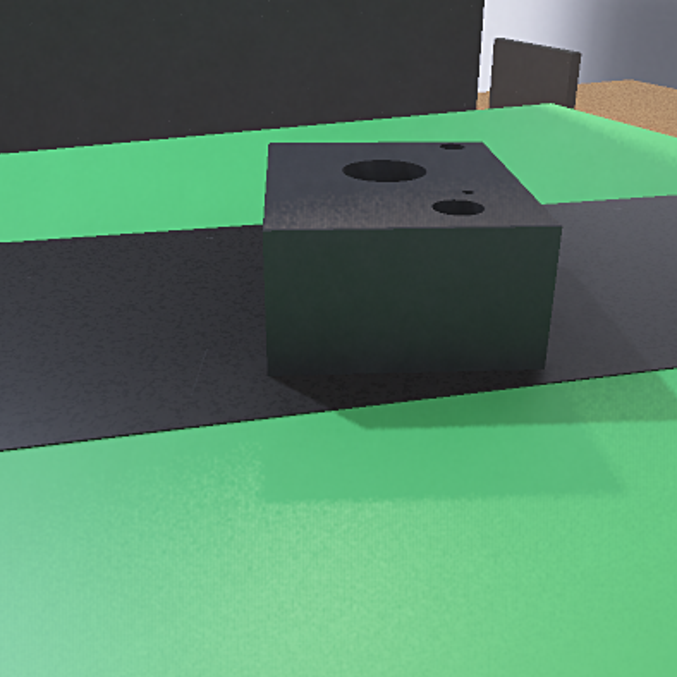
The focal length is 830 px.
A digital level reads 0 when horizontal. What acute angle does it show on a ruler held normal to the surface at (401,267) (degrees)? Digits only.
0
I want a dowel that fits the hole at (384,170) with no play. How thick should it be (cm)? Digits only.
3.7
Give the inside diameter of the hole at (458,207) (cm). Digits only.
2.0
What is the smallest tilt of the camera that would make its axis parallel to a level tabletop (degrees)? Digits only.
27
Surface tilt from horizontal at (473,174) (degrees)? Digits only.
0
